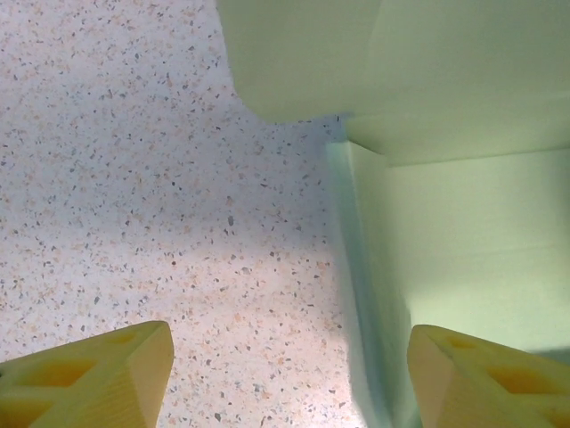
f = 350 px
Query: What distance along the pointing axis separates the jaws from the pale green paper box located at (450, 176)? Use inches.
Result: Estimated 3.7 in.
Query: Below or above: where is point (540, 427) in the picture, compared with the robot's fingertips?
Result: Point (540, 427) appears below the robot's fingertips in the picture.
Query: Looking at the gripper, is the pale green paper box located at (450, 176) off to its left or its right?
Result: Right!
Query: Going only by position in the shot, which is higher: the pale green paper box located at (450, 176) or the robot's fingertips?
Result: In the shot, the pale green paper box located at (450, 176) appears higher than the robot's fingertips.
